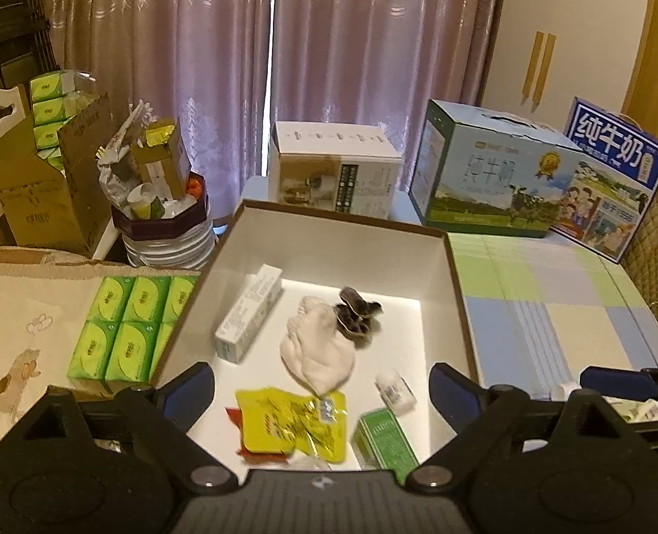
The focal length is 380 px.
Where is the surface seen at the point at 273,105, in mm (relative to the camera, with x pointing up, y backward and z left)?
(617, -1344, 211)

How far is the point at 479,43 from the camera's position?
1.151 metres

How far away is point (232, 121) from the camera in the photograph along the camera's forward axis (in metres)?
1.414

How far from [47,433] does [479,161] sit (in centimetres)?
59.2

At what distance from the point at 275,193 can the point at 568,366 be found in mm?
481

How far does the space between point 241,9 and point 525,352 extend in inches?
53.99

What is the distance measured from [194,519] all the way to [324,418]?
1.020ft

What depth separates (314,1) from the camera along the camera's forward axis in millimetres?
1113

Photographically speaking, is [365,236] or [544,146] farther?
[544,146]

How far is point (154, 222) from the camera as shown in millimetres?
925

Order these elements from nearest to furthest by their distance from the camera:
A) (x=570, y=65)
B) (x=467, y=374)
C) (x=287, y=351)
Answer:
(x=467, y=374), (x=287, y=351), (x=570, y=65)

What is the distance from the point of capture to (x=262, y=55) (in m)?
1.210

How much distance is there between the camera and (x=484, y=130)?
19.70 inches

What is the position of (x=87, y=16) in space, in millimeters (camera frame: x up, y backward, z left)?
(1036, -1053, 980)

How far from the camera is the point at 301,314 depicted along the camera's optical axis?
16.29 inches

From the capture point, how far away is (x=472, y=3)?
1039 mm

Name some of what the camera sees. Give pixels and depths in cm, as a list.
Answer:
- small white bottle (396,388): 35.4 cm
- green carton (386,441): 28.0 cm
- long white carton (249,319): 38.4 cm
- dark scrunchie (358,314): 40.8 cm
- white sock (317,350): 36.3 cm
- yellow packet (292,423): 32.2 cm

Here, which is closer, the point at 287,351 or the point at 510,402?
the point at 510,402
